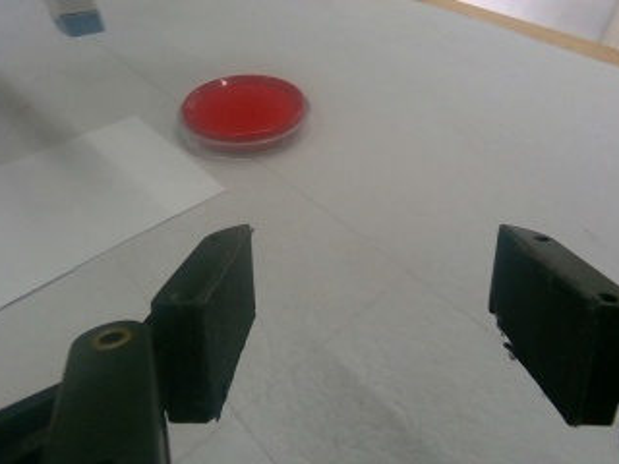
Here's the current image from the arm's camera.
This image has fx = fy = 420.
Estimate depth: point x=118, y=80. Tell me briefly.
The estimated depth of point x=118, y=80 from the camera is 12.5 inches.
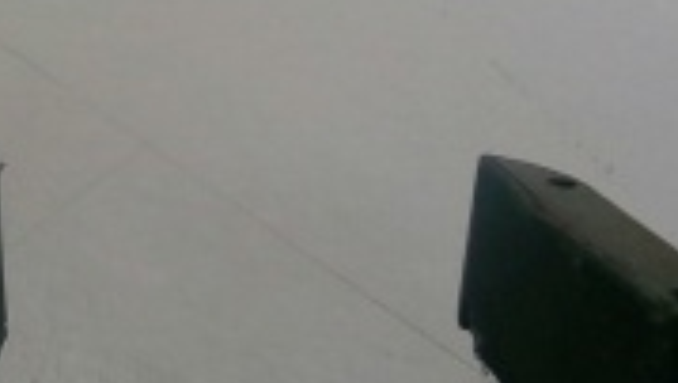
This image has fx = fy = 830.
Estimate depth: point x=517, y=5. Tell me briefly.
The estimated depth of point x=517, y=5 from the camera is 9.8 inches.
